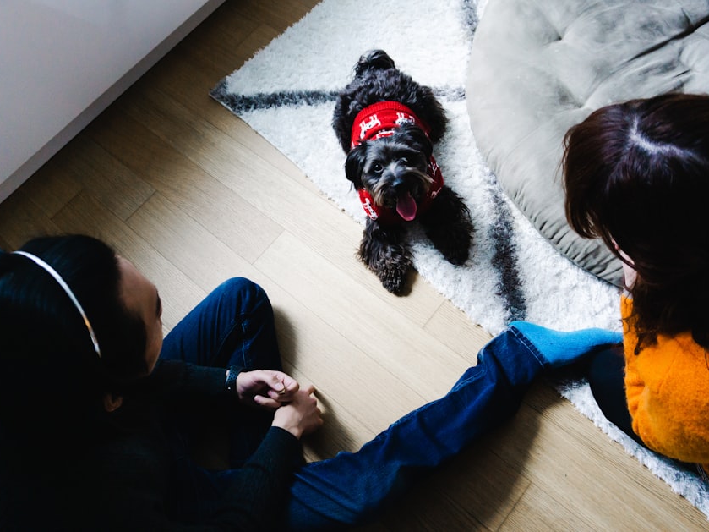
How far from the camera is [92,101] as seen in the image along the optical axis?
1.89 m

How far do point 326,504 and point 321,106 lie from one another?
127 centimetres

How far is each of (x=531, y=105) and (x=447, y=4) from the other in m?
0.68

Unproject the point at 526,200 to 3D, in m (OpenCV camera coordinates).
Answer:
(0.47, -0.18, 1.50)

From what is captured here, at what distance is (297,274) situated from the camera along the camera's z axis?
1.68 metres

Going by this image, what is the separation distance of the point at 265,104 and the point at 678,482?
165cm

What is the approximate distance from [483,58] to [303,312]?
3.09 feet

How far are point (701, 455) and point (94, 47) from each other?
1912mm

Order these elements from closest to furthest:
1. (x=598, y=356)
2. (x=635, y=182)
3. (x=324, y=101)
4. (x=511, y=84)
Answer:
(x=635, y=182) < (x=598, y=356) < (x=511, y=84) < (x=324, y=101)

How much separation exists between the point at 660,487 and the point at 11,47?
6.76ft

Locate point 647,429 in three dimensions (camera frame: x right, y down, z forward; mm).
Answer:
(503, 280, 927)

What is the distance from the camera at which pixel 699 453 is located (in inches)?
33.8

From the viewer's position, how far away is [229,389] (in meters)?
1.38

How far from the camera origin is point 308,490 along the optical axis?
1278 mm

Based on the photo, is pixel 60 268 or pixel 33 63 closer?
pixel 60 268

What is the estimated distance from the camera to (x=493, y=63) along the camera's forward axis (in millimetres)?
1625

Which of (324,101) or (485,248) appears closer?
(485,248)

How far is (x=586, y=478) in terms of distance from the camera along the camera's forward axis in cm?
134

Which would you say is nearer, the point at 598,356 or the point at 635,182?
the point at 635,182

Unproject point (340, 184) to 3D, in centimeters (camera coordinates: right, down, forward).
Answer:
(-5, -26, 176)

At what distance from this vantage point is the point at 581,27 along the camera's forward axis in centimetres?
156

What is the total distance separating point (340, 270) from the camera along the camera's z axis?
167 centimetres

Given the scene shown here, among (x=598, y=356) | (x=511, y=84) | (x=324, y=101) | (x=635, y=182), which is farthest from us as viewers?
(x=324, y=101)
